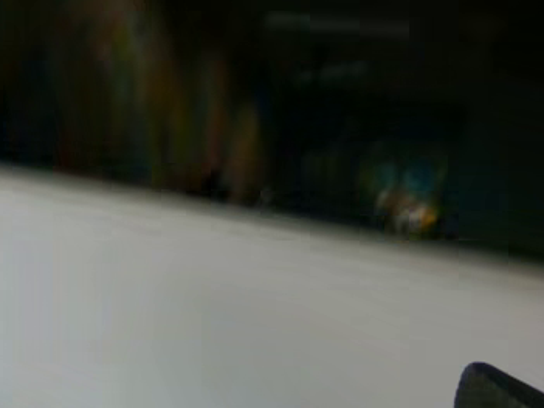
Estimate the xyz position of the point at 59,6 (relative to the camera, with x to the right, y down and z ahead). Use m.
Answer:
(-0.405, -0.376, 0.923)

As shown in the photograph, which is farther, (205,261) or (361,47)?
(361,47)

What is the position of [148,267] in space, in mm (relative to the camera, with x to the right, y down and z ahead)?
(-182, 93, 718)

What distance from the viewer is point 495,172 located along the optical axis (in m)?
0.845

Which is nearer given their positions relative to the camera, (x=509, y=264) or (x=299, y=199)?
(x=509, y=264)

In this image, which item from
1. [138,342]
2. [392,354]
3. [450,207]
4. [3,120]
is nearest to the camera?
[392,354]

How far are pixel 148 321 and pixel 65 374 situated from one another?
0.531ft

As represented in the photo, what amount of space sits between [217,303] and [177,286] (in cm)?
6.4

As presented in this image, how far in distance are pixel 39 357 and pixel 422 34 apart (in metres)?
0.811

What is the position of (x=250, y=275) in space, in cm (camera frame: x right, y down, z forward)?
(-3.2, 9.9, 69.5)

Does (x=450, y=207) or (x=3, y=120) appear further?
(x=3, y=120)

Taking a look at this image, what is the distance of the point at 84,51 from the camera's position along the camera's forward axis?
912mm

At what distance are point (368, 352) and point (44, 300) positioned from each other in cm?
48.4

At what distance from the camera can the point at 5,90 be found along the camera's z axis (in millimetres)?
912

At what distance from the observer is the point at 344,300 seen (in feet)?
2.217

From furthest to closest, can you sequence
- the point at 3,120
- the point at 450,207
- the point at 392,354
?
1. the point at 3,120
2. the point at 450,207
3. the point at 392,354

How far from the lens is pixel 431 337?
2.160ft

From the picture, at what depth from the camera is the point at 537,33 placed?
0.864 m

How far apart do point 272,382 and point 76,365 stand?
0.299 m

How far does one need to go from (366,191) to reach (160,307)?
385mm

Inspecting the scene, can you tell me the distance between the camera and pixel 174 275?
71.1 centimetres

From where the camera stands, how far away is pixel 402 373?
661mm

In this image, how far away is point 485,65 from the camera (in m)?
0.866
